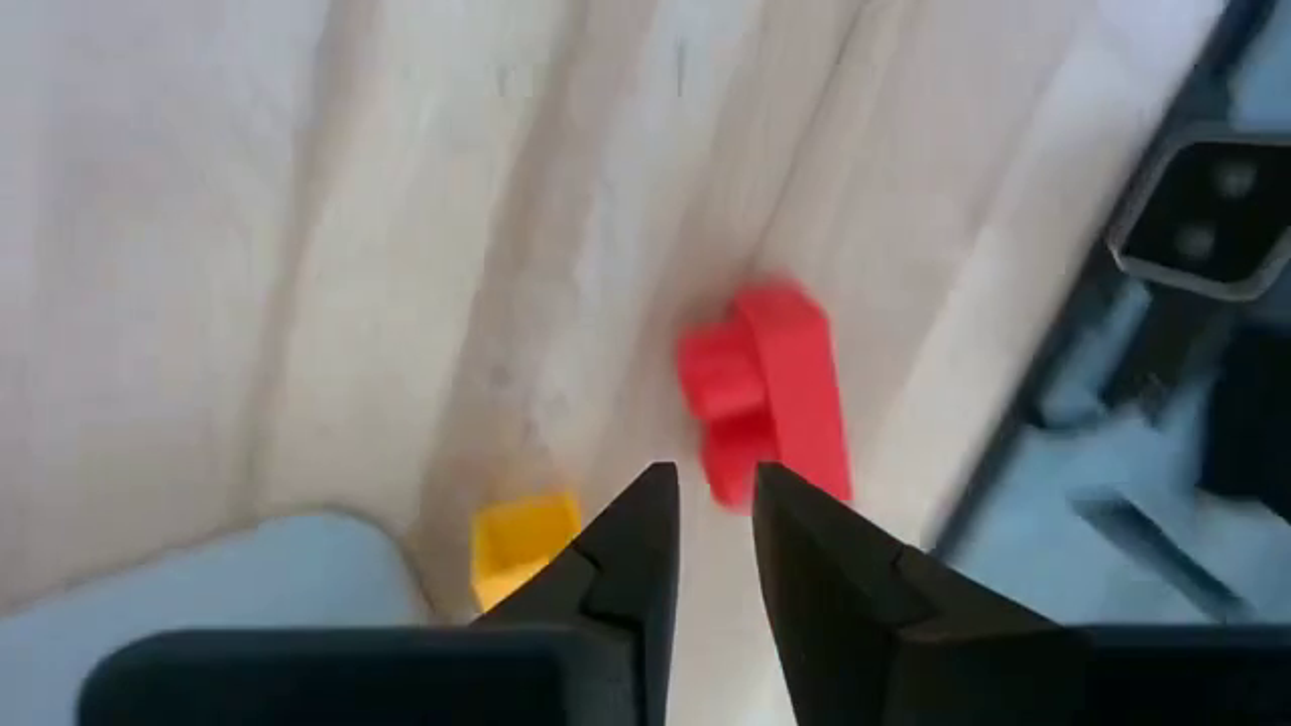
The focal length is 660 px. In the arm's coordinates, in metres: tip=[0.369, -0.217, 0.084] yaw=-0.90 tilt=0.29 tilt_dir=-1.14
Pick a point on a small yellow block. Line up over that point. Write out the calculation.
Small yellow block: pixel (527, 527)
Spot straight below the gripper: (602, 319)
Error right in the picture ≈ -0.027 m
Error up in the picture ≈ -0.059 m
Picture right, in the arm's axes = (cos(yaw), sin(yaw)) = (cos(-0.90), sin(-0.90)) = (0.622, -0.783)
Picture up, in the arm's axes = (-sin(yaw), cos(yaw)) = (0.783, 0.622)
Move = error right × picture right + error up × picture up = -0.027 × (0.622, -0.783) + (-0.059) × (0.783, 0.622) = (-0.063, -0.016) m
Target = tip + move = (0.369, -0.217) + (-0.063, -0.016) = (0.306, -0.233) m
Length of the move = √((-0.063)² + (-0.016)²) = 0.065 m
Lined up before moving (within 0.02 m)? 0.065 ≥ 0.02, so no
